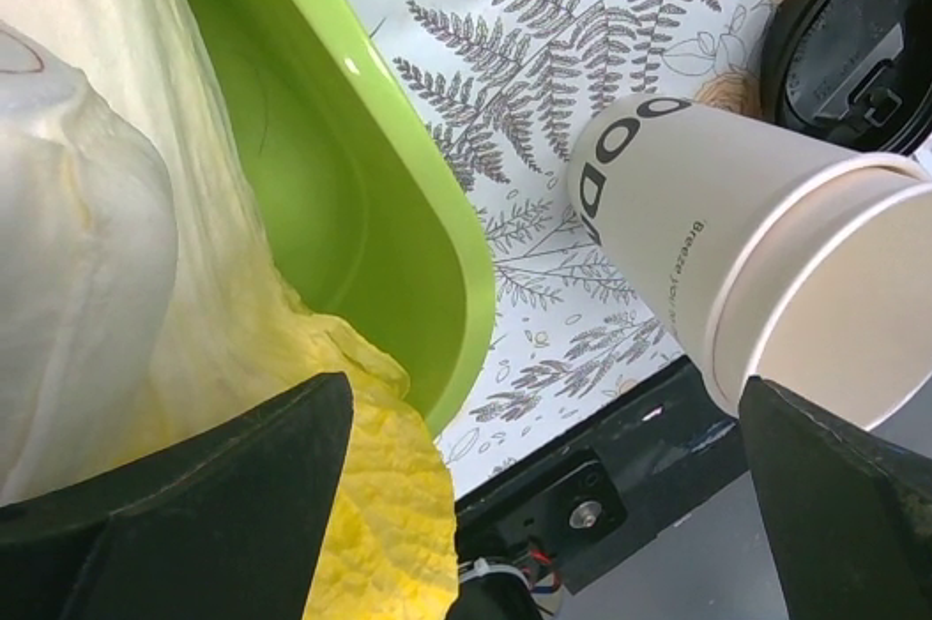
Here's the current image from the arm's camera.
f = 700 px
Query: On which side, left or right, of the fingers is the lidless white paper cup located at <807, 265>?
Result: To center on the lidless white paper cup located at <807, 265>, the arm must translate right.
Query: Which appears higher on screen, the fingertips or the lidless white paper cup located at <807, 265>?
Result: In the shot, the lidless white paper cup located at <807, 265> appears higher than the fingertips.
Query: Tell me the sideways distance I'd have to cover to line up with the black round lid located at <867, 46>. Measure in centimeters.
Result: Compared with the fingertips, the black round lid located at <867, 46> sits off to the side by 13.0 centimeters to the right.
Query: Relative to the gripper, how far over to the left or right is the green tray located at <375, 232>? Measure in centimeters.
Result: The lateral offset of the green tray located at <375, 232> from the gripper fingertips is 5.5 centimeters to the left.
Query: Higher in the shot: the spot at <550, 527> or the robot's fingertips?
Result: The robot's fingertips are higher in the shot.
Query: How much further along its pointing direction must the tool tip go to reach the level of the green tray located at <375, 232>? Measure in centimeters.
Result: Along the gripper's pointing direction, the green tray located at <375, 232> lies ahead of the fingertips by 7.8 centimeters.
